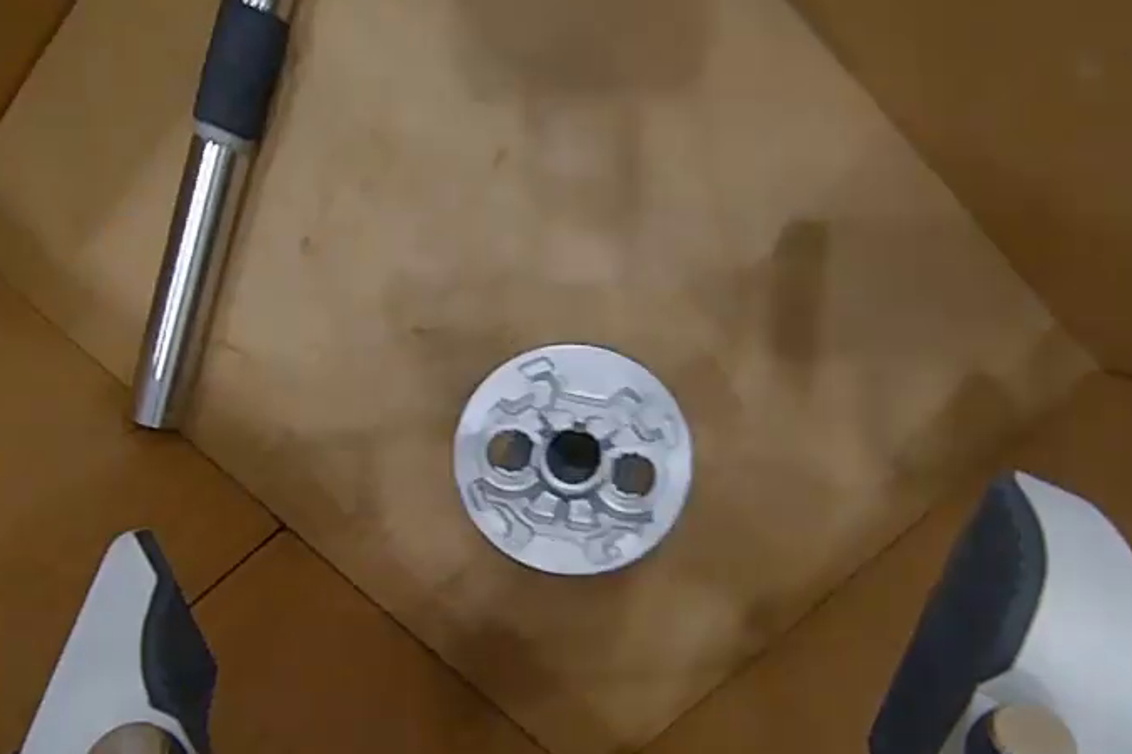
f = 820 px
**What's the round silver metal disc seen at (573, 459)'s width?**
Approximately 7.4 centimeters

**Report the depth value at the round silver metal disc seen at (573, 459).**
Approximately 25.1 centimeters

